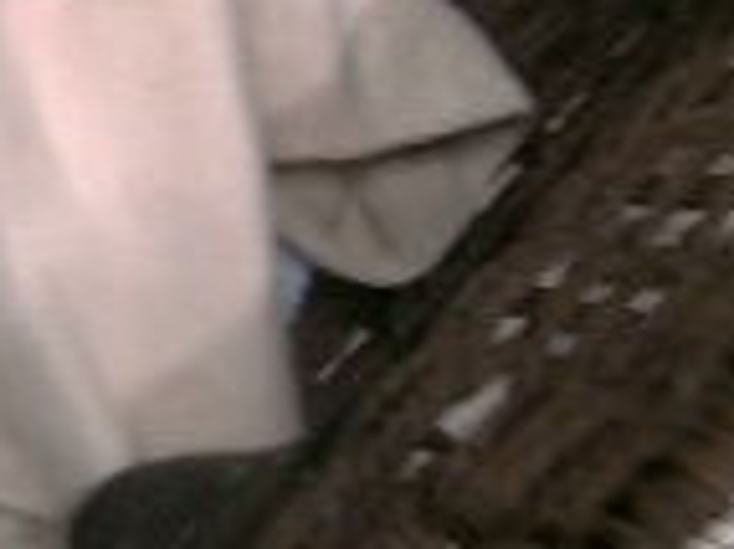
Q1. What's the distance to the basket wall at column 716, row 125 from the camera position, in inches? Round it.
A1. 8 inches.

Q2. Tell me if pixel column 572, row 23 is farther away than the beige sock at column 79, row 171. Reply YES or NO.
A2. YES.

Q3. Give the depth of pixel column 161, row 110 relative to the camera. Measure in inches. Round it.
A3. Approximately 7 inches.

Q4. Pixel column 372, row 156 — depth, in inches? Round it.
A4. It's roughly 8 inches from the lens.

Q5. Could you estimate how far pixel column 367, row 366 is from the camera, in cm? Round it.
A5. Approximately 23 centimeters.

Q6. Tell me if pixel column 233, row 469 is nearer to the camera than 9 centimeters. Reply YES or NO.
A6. NO.

